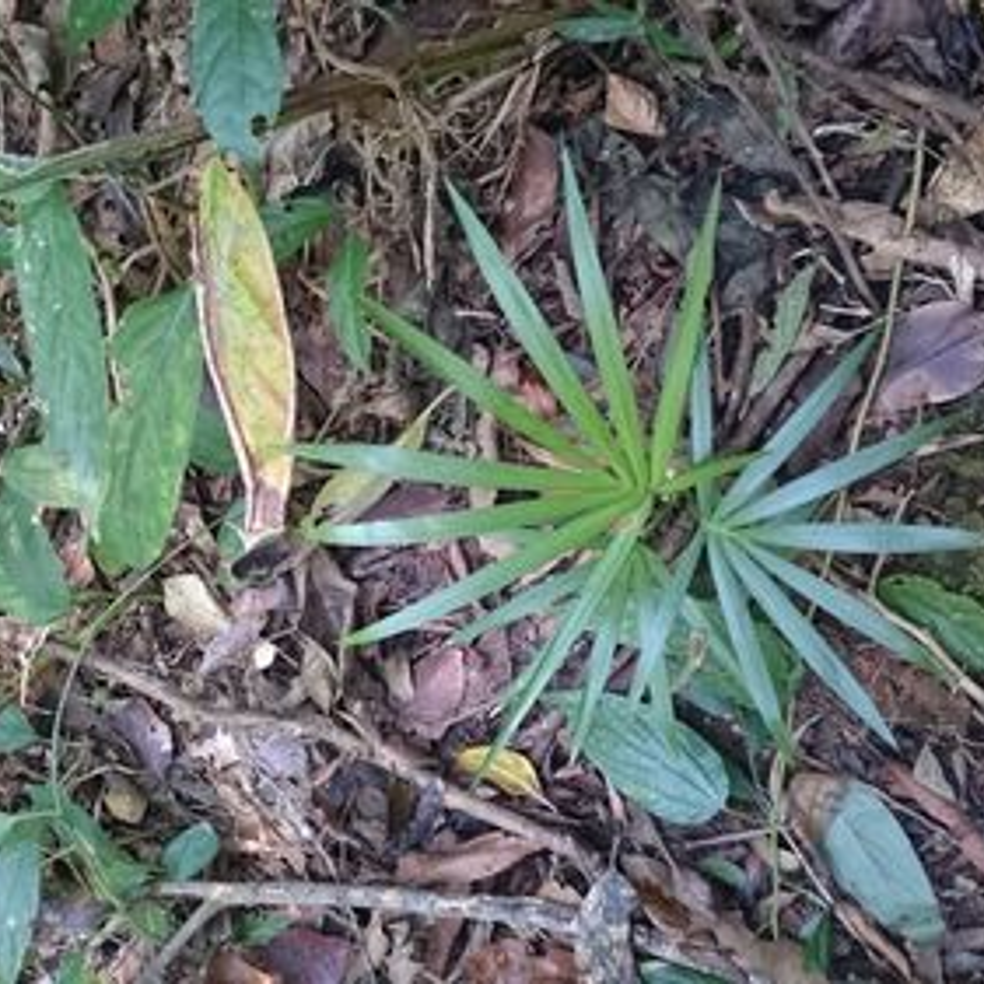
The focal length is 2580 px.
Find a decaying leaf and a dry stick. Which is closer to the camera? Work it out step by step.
Decaying leaf: at (246, 344), depth: about 125.7 cm
Dry stick: at (428, 905), depth: about 140.1 cm
Comparison: 125.7 < 140.1
Closer to the camera: decaying leaf
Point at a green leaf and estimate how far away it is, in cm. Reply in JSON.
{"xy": [64, 337], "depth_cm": 119.0}
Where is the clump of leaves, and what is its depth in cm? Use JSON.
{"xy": [639, 506], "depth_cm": 124.1}
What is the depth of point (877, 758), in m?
1.320
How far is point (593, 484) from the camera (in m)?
1.237
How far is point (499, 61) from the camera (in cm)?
137.3
